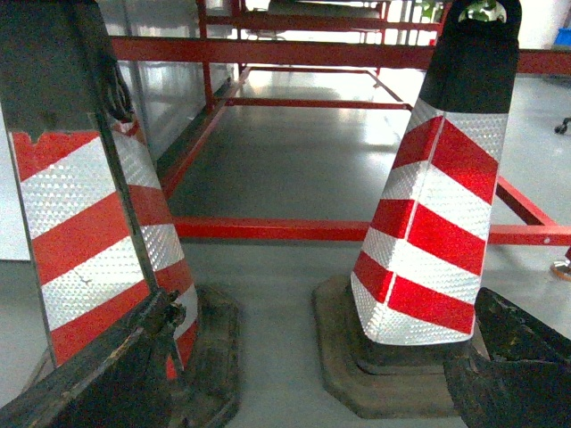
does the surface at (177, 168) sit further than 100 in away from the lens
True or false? False
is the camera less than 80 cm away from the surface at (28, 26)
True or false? True
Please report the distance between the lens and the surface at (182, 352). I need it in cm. About 59.6 cm
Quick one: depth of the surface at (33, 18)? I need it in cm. About 36.0 cm
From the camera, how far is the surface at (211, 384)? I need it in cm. About 62.7 cm
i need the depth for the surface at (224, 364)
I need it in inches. About 26.1 in
